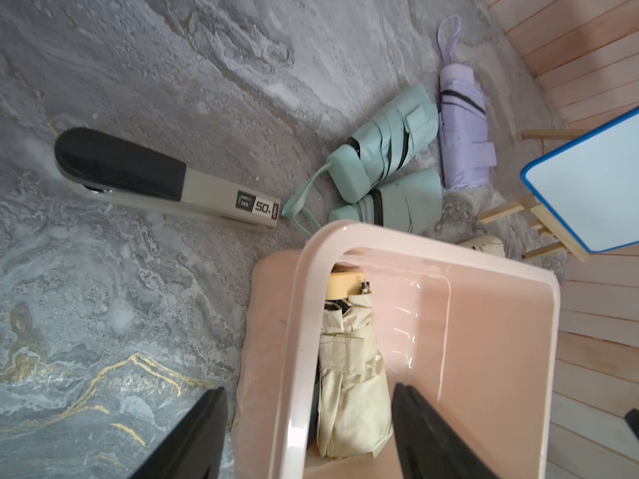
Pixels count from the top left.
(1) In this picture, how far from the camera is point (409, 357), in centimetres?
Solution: approx. 36.0 cm
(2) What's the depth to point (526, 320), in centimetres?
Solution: approx. 26.2 cm
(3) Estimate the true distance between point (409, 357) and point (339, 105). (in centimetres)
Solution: approx. 30.8 cm
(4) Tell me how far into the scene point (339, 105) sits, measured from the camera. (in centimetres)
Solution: approx. 30.4 cm
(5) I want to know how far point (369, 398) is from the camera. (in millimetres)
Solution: approx. 248 mm
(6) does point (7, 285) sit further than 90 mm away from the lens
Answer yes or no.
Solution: yes
